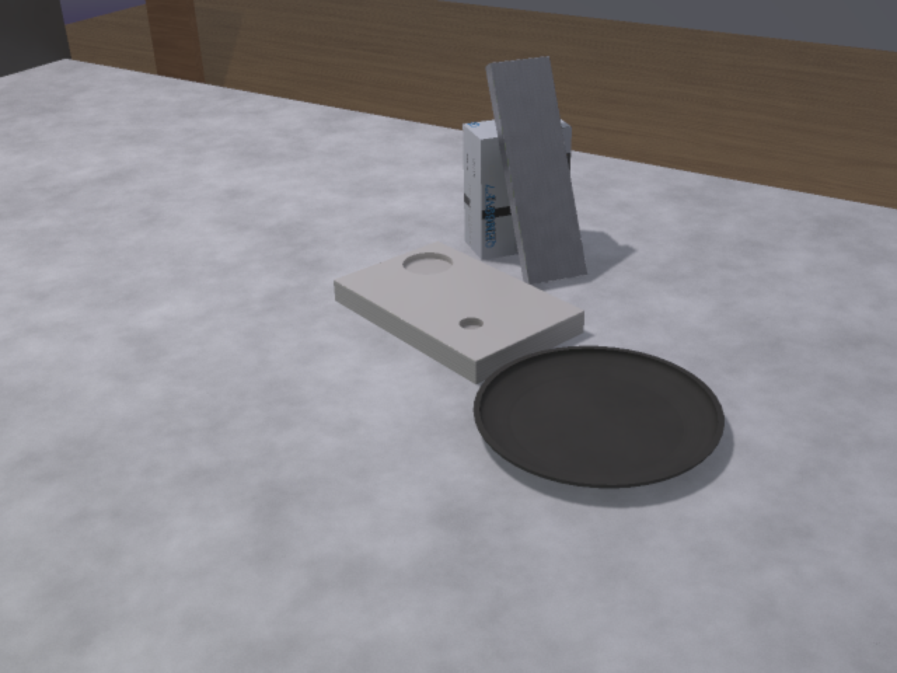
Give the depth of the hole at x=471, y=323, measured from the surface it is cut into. 7 mm
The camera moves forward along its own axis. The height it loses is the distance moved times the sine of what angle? 30 degrees
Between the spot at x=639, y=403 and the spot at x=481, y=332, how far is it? 146 mm
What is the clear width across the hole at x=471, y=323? 21 mm
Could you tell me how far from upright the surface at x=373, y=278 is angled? 90 degrees
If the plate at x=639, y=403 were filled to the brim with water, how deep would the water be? 12 mm
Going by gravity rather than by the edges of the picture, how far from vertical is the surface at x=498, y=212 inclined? 0 degrees
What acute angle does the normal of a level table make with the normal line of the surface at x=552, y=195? 61 degrees
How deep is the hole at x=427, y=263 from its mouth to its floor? 7 mm
